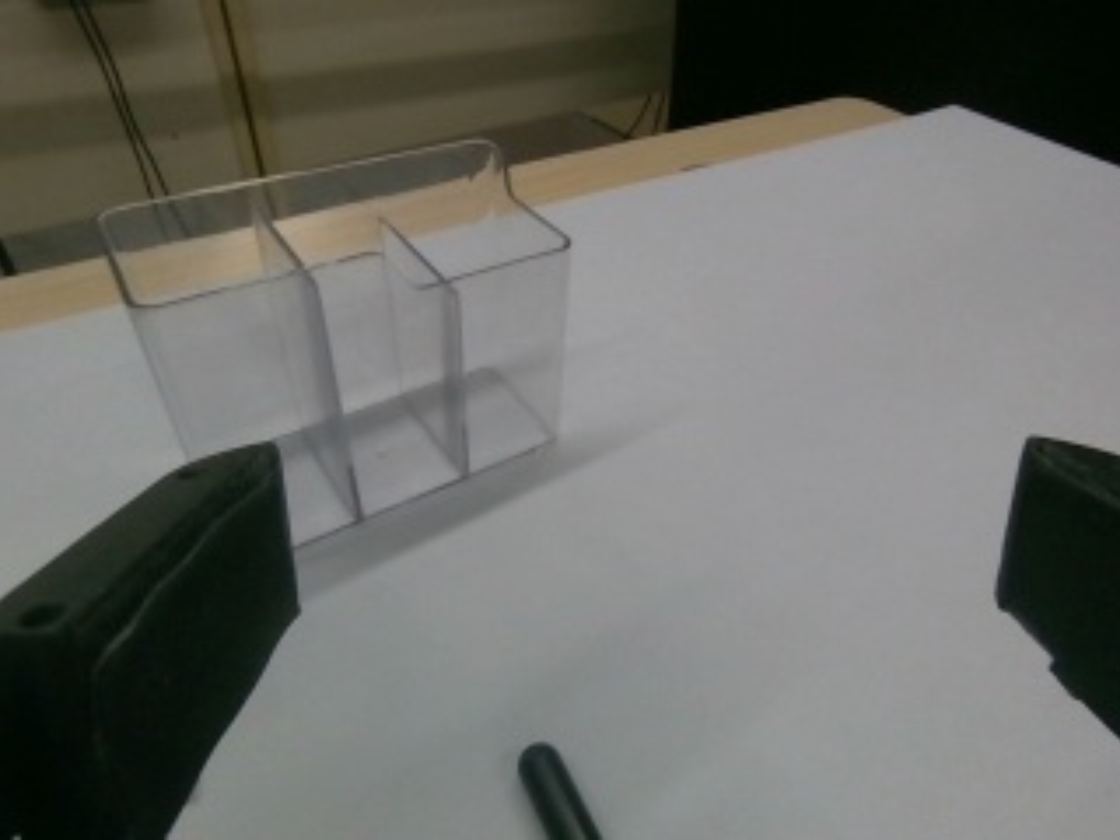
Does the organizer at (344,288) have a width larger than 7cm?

yes

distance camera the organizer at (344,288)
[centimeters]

20.3

